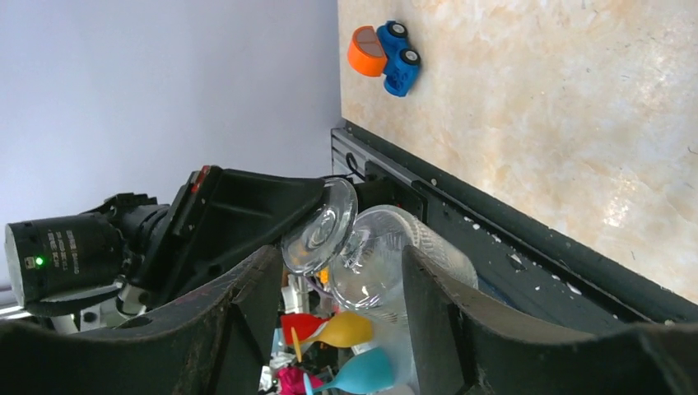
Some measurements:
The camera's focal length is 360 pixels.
how far the surface at x=604, y=111 from the surface at x=497, y=20
13.7cm
What distance separates the surface at x=207, y=179 from the camera?
22.2cm
does the surface at x=604, y=111 sit further than 20cm away from the lens
yes
Tell me by how much the surface at x=33, y=169 is farther from the camera than the surface at x=497, y=20.
31.2cm
Let me know the depth of the surface at x=498, y=315.
7.5cm
